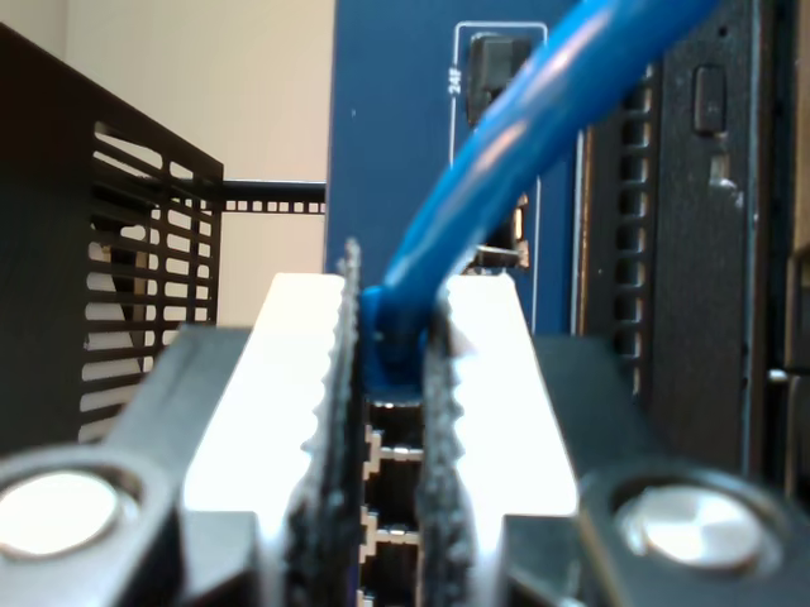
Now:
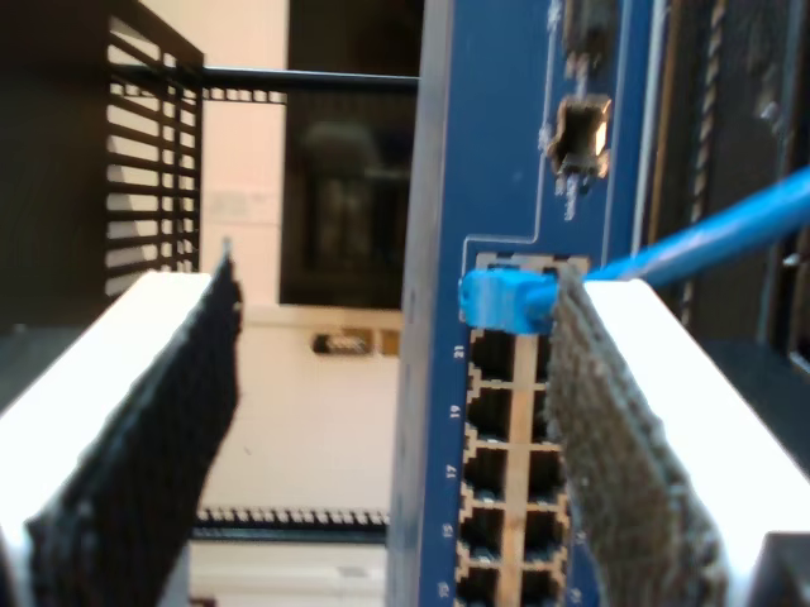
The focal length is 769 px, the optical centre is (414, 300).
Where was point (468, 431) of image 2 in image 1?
[362, 599]
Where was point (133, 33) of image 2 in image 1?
[130, 142]
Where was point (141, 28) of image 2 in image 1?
[140, 138]
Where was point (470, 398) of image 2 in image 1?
[363, 554]
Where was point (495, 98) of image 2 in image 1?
[389, 176]
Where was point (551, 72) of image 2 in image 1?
[456, 144]
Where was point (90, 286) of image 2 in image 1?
[64, 401]
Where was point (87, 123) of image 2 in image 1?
[67, 231]
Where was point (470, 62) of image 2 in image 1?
[357, 135]
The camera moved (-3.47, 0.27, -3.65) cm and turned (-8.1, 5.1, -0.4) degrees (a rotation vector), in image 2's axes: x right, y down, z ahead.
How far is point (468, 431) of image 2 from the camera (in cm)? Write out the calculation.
Same point in image 1: (362, 599)
Lens distortion: small
Corrected for the turn = (362, 599) rotated by (8.1, -5.1, 0.4) degrees = (295, 481)
Parallax in x = 295 - 468 = -173 px
Pixels from centre = 295 - 414 = -119 px
Depth = (focal length · move right - pixels from centre · move ahead) / parallax = (769 · (-3.47) - (-119) · (-3.65)) / (-173) = (-2668.43 - 434.35) / (-173) = -3102.78 / (-173) = 17.9 cm
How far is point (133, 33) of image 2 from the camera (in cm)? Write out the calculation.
Same point in image 1: (130, 142)
Lens distortion: small
Corrected for the turn = (130, 142) rotated by (8.1, -5.1, 0.4) degrees = (37, 13)
Parallax in x = 37 - 133 = -96 px
Pixels from centre = 37 - 414 = -377 px
Depth = (focal length · move right - pixels from centre · move ahead) / parallax = (769 · (-3.47) - (-377) · (-3.65)) / (-96) = (-2668.43 - 1376.05) / (-96) = -4044.48 / (-96) = 42.1 cm
